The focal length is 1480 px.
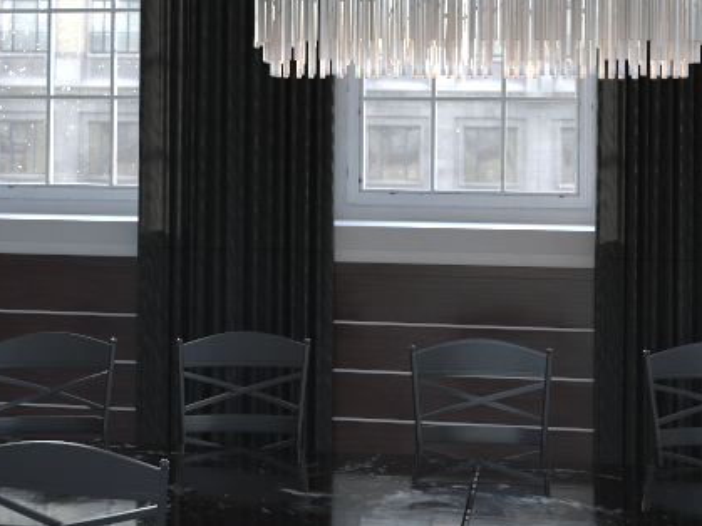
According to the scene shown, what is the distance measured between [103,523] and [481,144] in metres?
3.05

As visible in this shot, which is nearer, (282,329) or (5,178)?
(282,329)

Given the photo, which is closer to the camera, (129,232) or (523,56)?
(523,56)

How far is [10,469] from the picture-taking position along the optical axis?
2.90 m

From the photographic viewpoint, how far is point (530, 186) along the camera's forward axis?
18.4ft

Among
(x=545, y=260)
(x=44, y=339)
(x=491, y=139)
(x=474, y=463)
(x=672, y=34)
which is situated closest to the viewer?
(x=672, y=34)

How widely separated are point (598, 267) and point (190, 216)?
1.46 meters

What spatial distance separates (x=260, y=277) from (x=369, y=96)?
84cm

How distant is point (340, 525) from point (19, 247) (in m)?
2.65

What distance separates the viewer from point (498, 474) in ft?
12.5

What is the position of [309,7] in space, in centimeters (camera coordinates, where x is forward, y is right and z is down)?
(336, -10, -58)

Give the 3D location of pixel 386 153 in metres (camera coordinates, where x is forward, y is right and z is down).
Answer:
(5.68, 0.13, -0.42)

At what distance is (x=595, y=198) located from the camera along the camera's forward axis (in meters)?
5.16

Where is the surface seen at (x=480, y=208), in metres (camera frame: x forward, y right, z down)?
(5.62, 0.49, -0.21)

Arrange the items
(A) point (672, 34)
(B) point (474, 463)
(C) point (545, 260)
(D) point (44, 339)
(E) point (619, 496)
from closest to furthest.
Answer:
(A) point (672, 34) < (E) point (619, 496) < (B) point (474, 463) < (D) point (44, 339) < (C) point (545, 260)

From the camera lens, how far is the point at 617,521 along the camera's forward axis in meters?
3.37

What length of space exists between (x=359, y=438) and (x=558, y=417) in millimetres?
713

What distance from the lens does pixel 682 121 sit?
5.07m

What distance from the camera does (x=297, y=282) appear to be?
5.36m

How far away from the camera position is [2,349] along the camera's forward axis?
4387 millimetres

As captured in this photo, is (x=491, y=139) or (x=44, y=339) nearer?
(x=44, y=339)

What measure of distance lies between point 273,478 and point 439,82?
7.60 feet

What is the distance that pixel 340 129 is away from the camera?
5680mm
